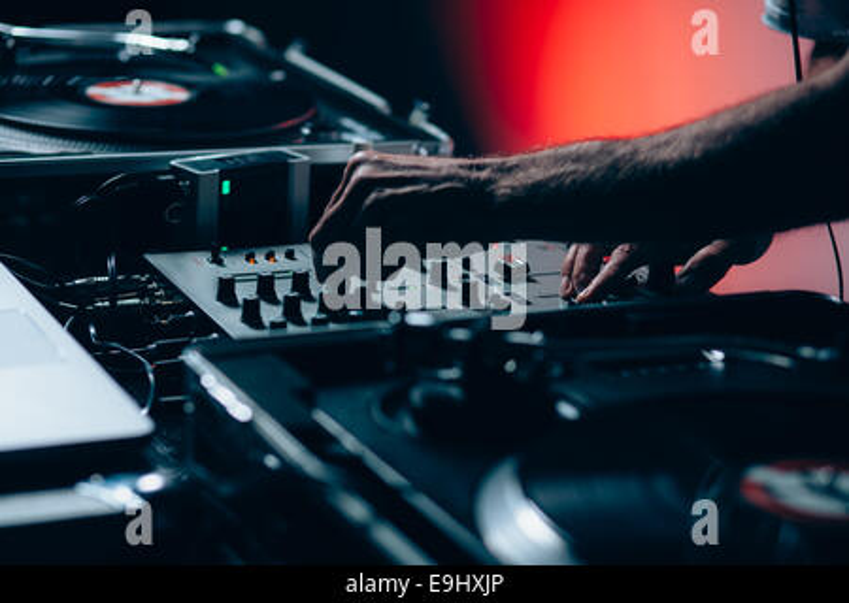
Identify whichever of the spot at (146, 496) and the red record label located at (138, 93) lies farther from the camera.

the red record label located at (138, 93)

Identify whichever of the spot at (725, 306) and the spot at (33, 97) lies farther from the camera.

the spot at (33, 97)

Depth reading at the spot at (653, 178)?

around 39.0 in

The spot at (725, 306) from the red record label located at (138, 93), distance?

around 30.7 in

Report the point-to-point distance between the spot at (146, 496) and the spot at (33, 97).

around 29.6 in

